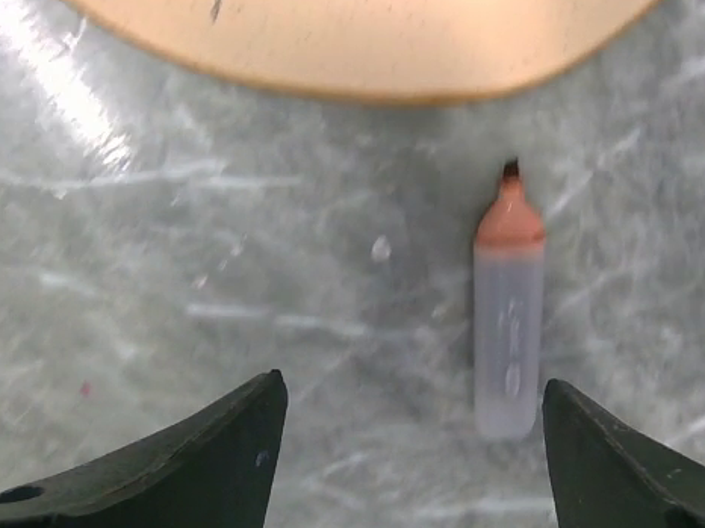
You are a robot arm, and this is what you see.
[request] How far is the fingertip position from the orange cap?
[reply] 6.8 centimetres
